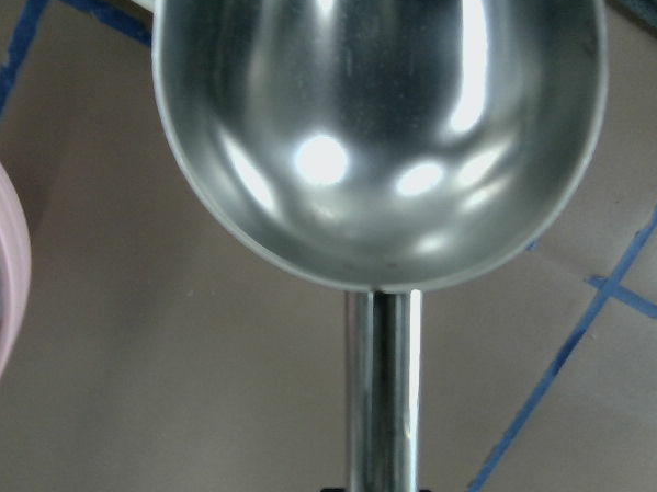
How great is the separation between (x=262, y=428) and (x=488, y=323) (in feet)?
0.57

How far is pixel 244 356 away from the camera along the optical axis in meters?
0.33

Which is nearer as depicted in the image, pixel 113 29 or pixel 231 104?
pixel 231 104

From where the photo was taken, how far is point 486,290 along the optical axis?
0.35m

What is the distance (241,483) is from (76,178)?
0.23 meters

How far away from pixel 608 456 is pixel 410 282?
41.2cm

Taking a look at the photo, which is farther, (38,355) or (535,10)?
(38,355)

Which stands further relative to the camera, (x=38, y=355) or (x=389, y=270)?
(x=38, y=355)

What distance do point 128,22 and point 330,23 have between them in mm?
175

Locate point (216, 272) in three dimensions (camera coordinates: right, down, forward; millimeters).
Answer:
(-68, 16, 309)

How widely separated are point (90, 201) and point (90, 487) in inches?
7.66

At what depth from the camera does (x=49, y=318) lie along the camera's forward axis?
0.30 m

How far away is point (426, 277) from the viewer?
11.5 centimetres

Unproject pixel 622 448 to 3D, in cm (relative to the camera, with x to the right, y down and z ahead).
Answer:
(24.6, 17.0, 42.1)

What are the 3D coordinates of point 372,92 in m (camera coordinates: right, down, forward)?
(0.011, -0.039, 0.129)

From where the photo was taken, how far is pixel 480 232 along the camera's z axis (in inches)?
4.81

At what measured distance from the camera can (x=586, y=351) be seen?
0.38 metres

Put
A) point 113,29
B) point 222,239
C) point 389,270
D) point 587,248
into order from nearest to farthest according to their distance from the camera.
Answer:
1. point 389,270
2. point 113,29
3. point 222,239
4. point 587,248

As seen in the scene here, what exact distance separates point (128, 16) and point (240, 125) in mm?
176

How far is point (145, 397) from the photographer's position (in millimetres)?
325

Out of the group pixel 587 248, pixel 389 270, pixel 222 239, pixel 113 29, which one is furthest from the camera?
pixel 587 248

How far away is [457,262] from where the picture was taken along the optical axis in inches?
4.67

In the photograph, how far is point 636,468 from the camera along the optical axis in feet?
1.42
